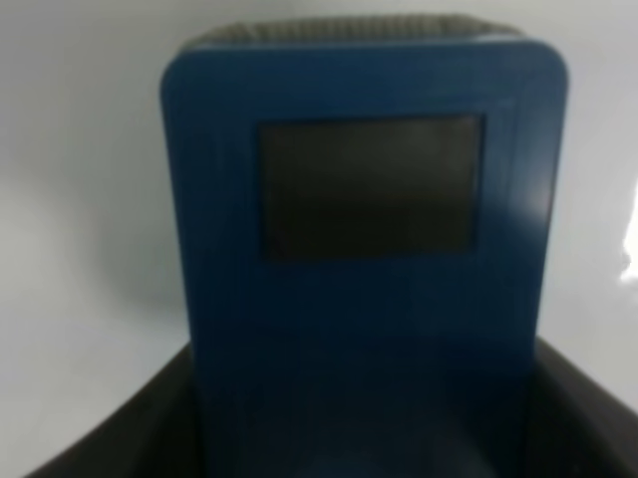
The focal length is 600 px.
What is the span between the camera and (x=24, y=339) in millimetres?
193

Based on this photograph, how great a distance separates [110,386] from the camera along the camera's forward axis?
0.20 m

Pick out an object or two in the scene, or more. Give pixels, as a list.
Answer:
- small teal-blue rectangular whiteboard eraser (369,300)
